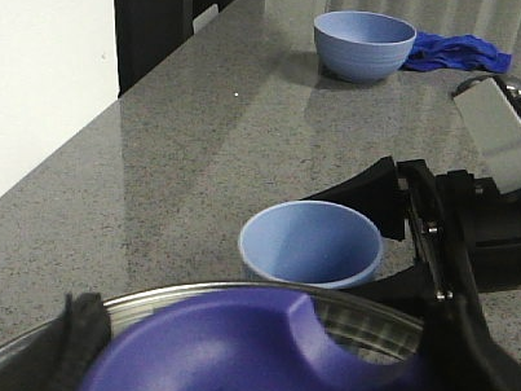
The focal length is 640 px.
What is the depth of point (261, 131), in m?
0.74
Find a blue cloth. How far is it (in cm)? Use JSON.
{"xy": [433, 52], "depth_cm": 97.8}
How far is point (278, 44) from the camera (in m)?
1.01
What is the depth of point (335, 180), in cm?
66.3
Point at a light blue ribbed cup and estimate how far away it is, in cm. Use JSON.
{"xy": [304, 241], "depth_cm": 41.1}
